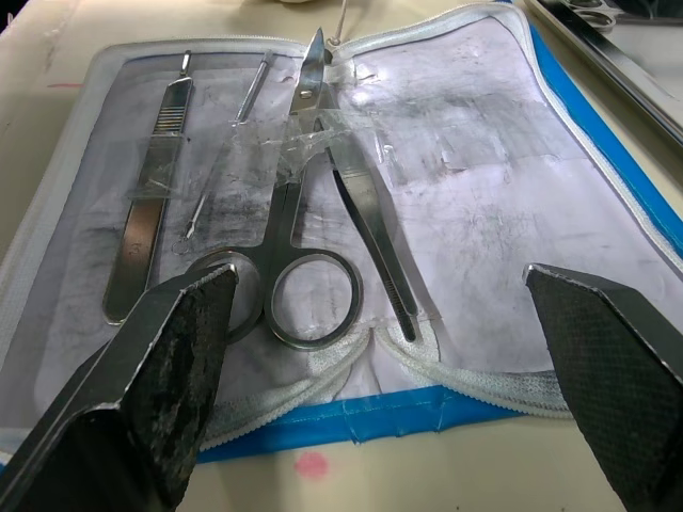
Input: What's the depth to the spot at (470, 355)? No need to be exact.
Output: 9 cm
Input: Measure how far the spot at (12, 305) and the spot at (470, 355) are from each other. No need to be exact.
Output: 10 cm
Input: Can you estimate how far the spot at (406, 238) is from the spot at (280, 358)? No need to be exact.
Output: 4 cm
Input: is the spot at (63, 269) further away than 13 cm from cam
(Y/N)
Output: N
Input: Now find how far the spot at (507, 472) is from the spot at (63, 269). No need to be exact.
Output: 11 cm
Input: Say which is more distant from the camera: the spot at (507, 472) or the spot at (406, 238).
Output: the spot at (406, 238)
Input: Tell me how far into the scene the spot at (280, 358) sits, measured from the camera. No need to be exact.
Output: 9 cm
